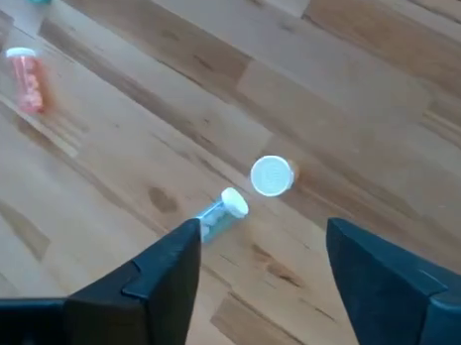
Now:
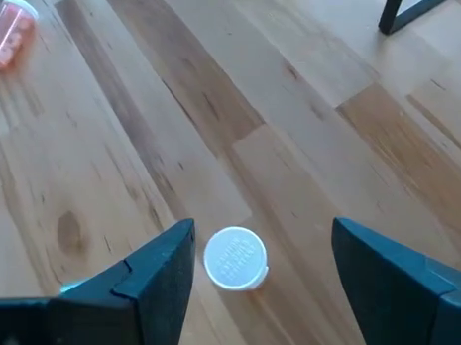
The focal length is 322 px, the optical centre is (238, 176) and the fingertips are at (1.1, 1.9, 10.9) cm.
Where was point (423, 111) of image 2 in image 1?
out of view
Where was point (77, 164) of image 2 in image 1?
[137, 153]
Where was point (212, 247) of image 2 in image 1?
[254, 175]
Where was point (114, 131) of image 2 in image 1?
[148, 118]
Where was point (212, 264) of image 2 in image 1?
[260, 186]
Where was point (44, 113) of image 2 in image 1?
[90, 127]
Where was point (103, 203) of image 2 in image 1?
[170, 171]
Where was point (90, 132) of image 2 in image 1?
[131, 126]
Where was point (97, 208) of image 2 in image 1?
[168, 176]
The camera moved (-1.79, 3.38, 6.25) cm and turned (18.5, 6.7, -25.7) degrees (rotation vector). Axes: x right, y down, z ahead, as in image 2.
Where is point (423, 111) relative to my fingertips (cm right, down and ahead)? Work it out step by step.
In image 1: out of view, so can't triangulate
Estimated depth ≈ 21.8 cm
Right of the camera ≈ 12.7 cm
Down from the camera ≈ -4.4 cm
From the fingertips = (right, down, depth) - fingertips = (12.7, -4.4, 21.8) - (1.1, 1.9, 10.9) = (11.6, -6.3, 10.9) cm
Between the fingers? no
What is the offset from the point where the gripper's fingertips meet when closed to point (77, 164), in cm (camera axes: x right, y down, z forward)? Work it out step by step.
In image 1: (137, 153)
Lens distortion: small
With the camera's turn undone = (137, 153) rotated by (-18.5, -6.7, 25.7) degrees = (92, 203)
Disparity in y = 203 - 164 = 39 px
Pixels from centre = 203 - 176 = 27 px
Depth = (focal length · move down - pixels from centre · move ahead) / disparity = (322 · 3.38 - 27 · 6.25) / 39 = (1088.36 - 168.75) / 39 = 919.61 / 39 = 23.6 cm
Right of the camera = (x - centre x) · depth / focal length = (77 - 238) · 23.6 / 322 = -11.8 cm
Down from the camera = (y - centre y) · depth / focal length = (164 - 176) · 23.6 / 322 = -0.9 cm
From the fingertips = (right, down, depth) - fingertips = (-11.8, -0.9, 23.6) - (1.1, 1.9, 10.9) = (-12.9, -2.8, 12.7) cm
Between the fingers? no
